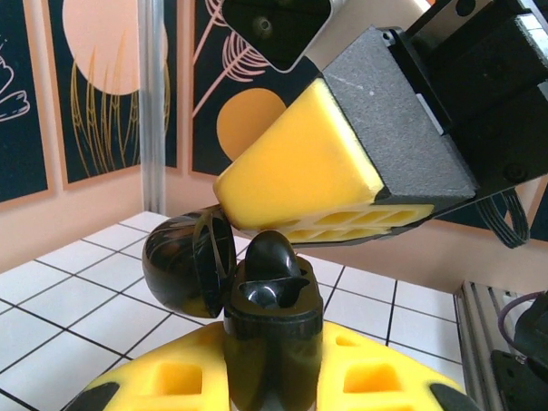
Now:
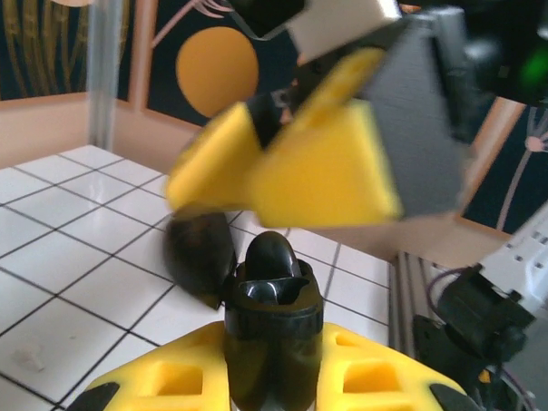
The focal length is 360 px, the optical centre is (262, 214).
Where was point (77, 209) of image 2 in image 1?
[138, 271]
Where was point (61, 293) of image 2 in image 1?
[127, 353]
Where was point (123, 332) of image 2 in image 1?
hidden
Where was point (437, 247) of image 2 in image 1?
[506, 272]
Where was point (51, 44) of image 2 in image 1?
[107, 129]
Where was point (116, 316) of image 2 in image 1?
hidden
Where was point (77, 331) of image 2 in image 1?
hidden
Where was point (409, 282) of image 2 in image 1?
[480, 314]
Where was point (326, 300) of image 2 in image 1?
[389, 341]
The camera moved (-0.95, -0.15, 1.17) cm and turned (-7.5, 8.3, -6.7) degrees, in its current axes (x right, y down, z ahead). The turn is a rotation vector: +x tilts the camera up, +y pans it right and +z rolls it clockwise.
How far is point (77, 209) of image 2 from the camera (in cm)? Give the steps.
Same point in image 1: (138, 271)
Lens distortion: small
Corrected for the turn = (138, 271) rotated by (7.5, -8.3, 6.7) degrees = (74, 207)
Parallax in x = 74 − 77 = -3 px, too small to triangulate
Depth by eye ≈ 58.0 cm
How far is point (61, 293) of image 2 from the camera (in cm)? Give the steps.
Same point in image 1: (127, 353)
Lens distortion: small
Corrected for the turn = (127, 353) rotated by (7.5, -8.3, 6.7) degrees = (57, 289)
Parallax in x = 57 − 61 = -4 px, too small to triangulate
Depth by eye ≈ 42.3 cm
